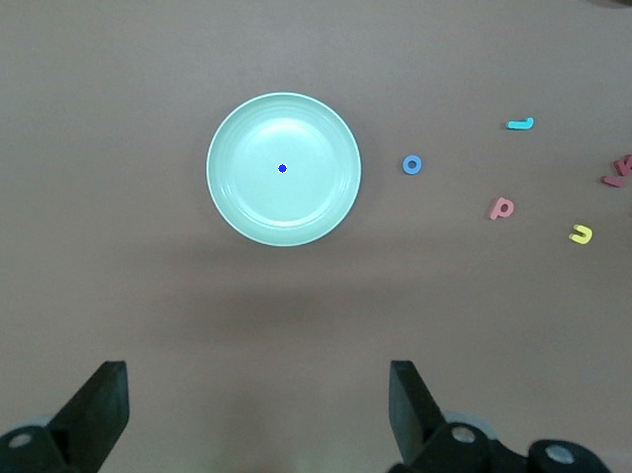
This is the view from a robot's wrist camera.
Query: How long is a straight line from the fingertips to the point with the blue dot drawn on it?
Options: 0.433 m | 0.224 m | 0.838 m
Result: 0.433 m
